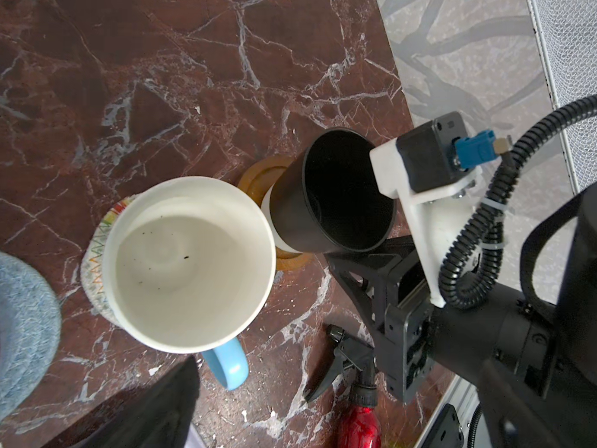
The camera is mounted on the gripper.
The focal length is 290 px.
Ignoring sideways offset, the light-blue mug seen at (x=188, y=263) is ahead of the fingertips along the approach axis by 13.3 centimetres.
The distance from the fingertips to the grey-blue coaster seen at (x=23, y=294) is 21.0 centimetres.
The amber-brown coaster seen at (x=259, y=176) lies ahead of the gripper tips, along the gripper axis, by 21.3 centimetres.
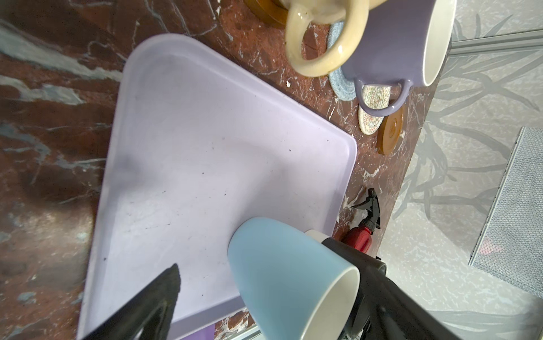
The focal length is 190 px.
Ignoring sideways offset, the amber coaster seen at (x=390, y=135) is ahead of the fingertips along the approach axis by 33.8 centimetres.
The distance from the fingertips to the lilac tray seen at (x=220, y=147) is 10.4 centimetres.
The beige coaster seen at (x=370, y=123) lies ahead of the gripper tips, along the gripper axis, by 27.0 centimetres.
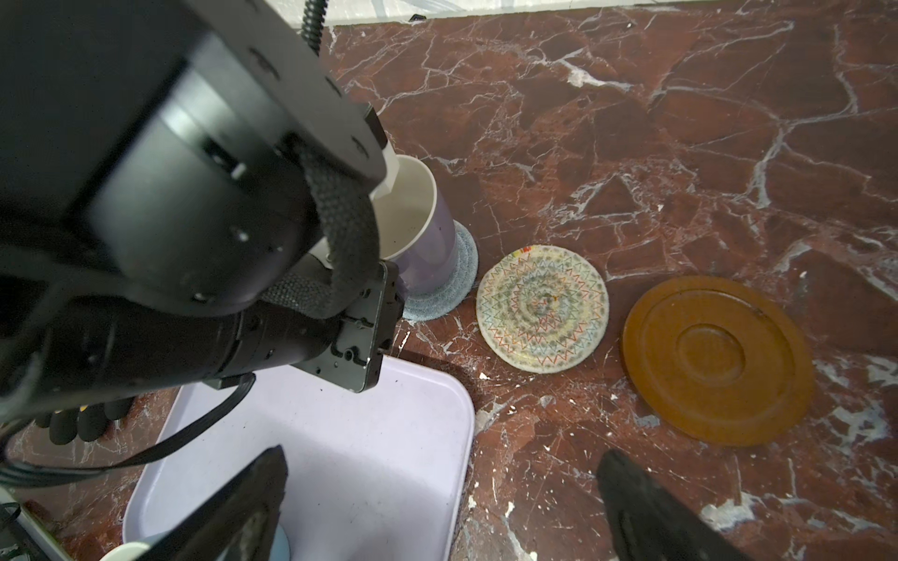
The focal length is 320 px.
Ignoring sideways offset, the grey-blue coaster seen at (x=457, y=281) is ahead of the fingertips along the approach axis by 20.4 centimetres.
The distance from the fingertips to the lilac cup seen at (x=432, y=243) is 15.3 centimetres.
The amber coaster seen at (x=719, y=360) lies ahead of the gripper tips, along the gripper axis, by 11.1 centimetres.
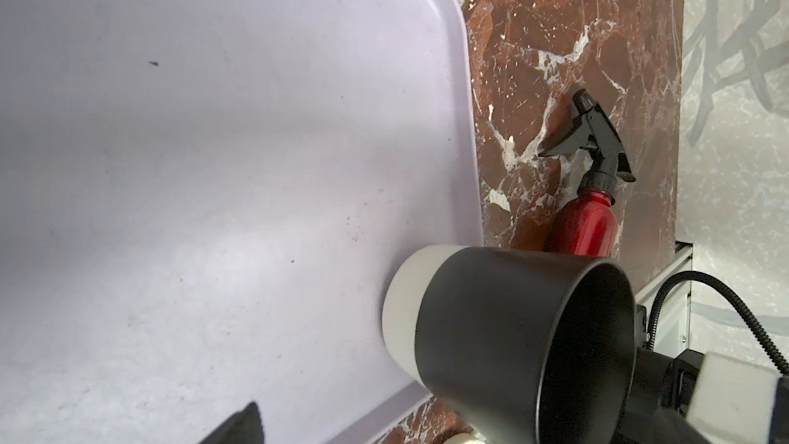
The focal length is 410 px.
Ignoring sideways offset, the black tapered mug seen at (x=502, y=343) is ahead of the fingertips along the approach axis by 5.2 centimetres.
